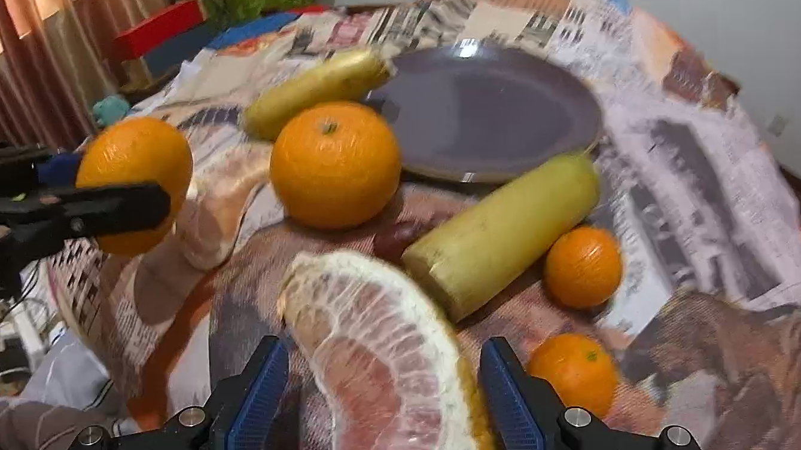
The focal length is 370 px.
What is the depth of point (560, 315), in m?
0.14
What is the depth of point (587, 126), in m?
0.21
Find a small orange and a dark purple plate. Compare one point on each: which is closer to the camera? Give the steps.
Small orange: pixel (334, 164), depth ≈ 15.8 cm
Dark purple plate: pixel (470, 110), depth ≈ 25.5 cm
Comparison: 15.8 < 25.5
Answer: small orange
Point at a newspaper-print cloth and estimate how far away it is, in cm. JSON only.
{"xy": [693, 182], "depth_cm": 19.2}
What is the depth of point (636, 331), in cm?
13.1
